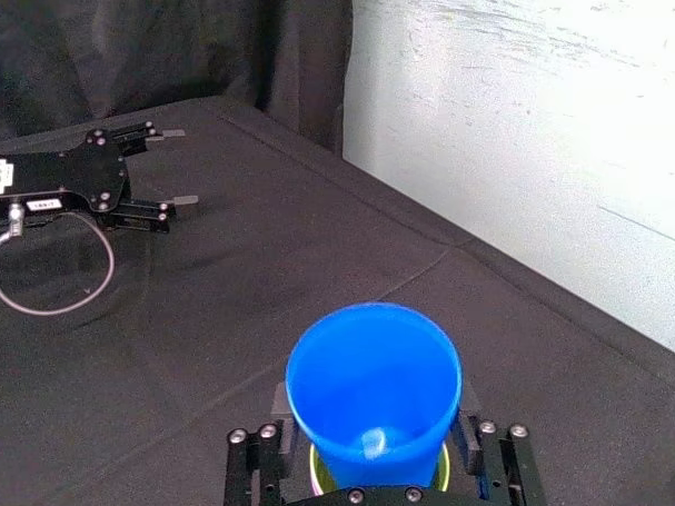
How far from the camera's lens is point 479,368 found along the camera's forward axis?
346 millimetres

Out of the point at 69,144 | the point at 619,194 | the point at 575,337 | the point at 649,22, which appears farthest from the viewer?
the point at 69,144

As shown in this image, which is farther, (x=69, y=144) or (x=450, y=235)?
(x=69, y=144)

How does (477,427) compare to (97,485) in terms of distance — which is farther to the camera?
(97,485)

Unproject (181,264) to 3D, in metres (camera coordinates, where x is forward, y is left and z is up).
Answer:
(0.447, 0.158, -0.011)

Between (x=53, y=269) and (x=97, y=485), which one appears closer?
(x=97, y=485)

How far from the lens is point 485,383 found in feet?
1.103

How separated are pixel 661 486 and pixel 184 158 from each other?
0.622m

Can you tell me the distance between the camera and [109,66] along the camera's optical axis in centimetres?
70.2

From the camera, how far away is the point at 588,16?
0.547 meters

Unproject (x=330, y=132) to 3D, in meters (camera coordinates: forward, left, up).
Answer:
(0.844, 0.013, 0.231)

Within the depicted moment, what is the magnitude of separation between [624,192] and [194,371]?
23.12 inches

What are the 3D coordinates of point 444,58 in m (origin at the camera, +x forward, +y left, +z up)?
(0.748, -0.183, 0.335)

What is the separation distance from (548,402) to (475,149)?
53.6cm

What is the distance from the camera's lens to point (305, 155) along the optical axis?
0.635 m

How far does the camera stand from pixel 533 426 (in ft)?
1.009

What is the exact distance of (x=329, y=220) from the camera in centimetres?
50.9

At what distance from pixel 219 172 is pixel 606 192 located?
1.770ft

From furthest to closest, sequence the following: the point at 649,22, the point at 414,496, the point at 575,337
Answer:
the point at 649,22, the point at 575,337, the point at 414,496

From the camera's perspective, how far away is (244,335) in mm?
374

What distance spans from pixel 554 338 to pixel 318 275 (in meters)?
0.221

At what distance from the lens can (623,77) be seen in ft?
1.770

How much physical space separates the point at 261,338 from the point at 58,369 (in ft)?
0.524
